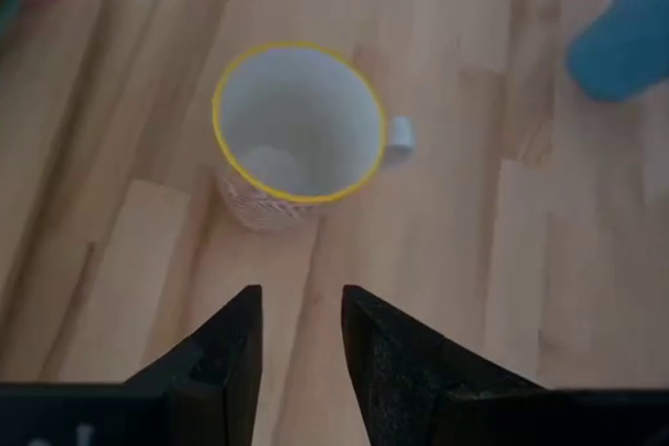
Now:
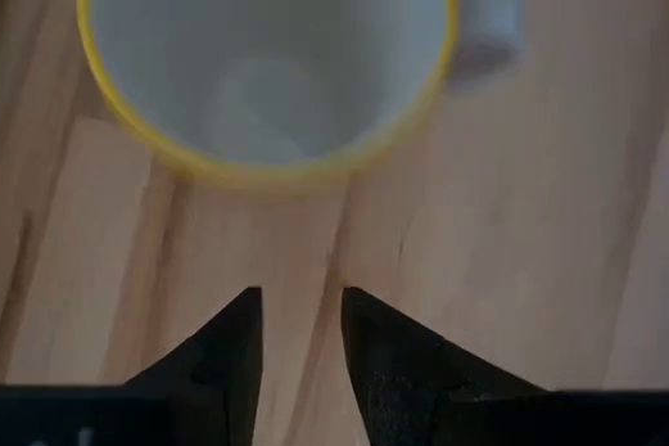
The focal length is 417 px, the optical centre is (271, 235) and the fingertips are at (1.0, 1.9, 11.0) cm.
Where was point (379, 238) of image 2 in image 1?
[338, 266]
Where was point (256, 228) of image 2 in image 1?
[256, 258]
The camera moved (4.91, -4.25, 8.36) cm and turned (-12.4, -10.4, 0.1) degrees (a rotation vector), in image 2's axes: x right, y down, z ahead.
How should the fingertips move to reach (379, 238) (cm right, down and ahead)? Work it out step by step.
Match in image 1: (338, 266)
Lens distortion: small
Without the rotation = (338, 266) rotated by (12.4, 10.4, -0.1) degrees = (420, 174)
Shift in y = 174 - 238 = -64 px
Pixels from centre = 174 - 235 = -61 px
Depth = (focal length × move down - pixels from centre × move ahead) / shift = (417 × (-4.25) - (-61) × 8.36) / (-64) = (-1772.25 - (-509.96)) / (-64) = -1262.29 / (-64) = 19.7 cm
Right of the camera = (x - centre x) × depth / focal length = (379 - 271) × 19.7 / 417 = 5.1 cm
Down from the camera = (y - centre y) × depth / focal length = (238 - 235) × 19.7 / 417 = 0.1 cm
From the fingertips = (right, down, depth) - fingertips = (5.1, 0.1, 19.7) - (1.0, 1.9, 11.0) = (4.1, -1.8, 8.7) cm
Between the fingers? no
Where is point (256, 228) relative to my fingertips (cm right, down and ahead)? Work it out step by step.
Match in image 1: (256, 258)
Lens distortion: small
Without the rotation = (256, 258) rotated by (12.4, 10.4, -0.1) degrees = (333, 167)
Shift in x = 333 - 256 = 77 px
Pixels from centre = 333 - 271 = 62 px
Depth = (focal length × move right - pixels from centre × move ahead) / shift = (417 × 4.91 - 62 × 8.36) / 77 = (2047.47 - 518.32) / 77 = 1529.15 / 77 = 19.9 cm
Right of the camera = (x - centre x) × depth / focal length = (256 - 271) × 19.9 / 417 = -0.7 cm
Down from the camera = (y - centre y) × depth / focal length = (228 - 235) × 19.9 / 417 = -0.3 cm
From the fingertips = (right, down, depth) - fingertips = (-0.7, -0.3, 19.9) - (1.0, 1.9, 11.0) = (-1.7, -2.2, 8.9) cm
Between the fingers? no
